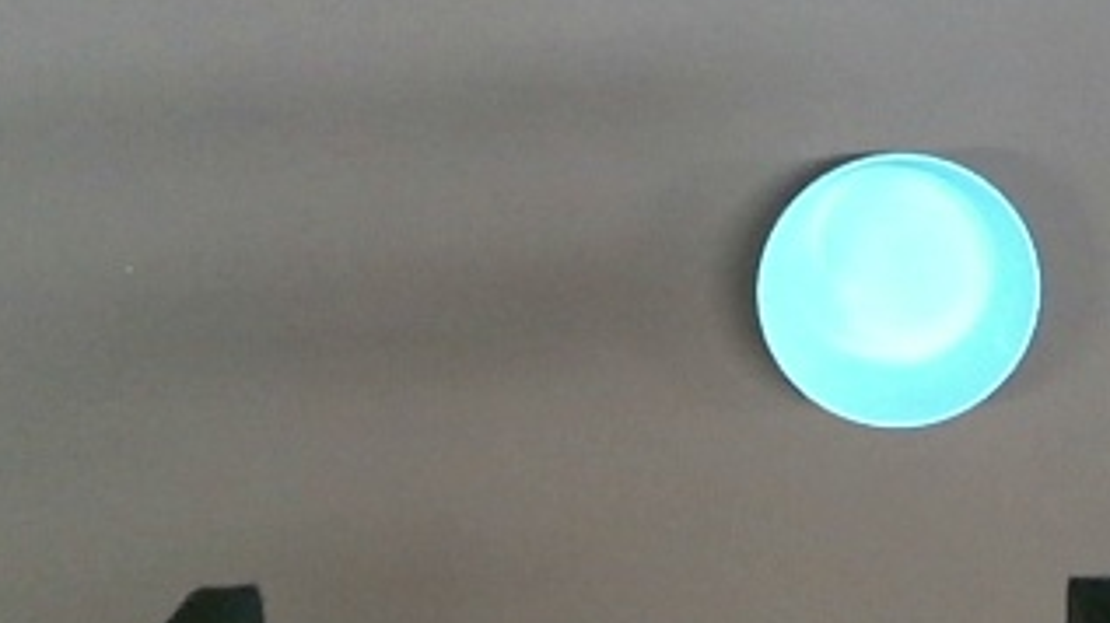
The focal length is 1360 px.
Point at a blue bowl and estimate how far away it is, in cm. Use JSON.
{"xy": [901, 260], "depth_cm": 60.1}
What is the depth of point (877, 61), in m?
0.596
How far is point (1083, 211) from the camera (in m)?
0.606
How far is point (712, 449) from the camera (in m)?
0.627
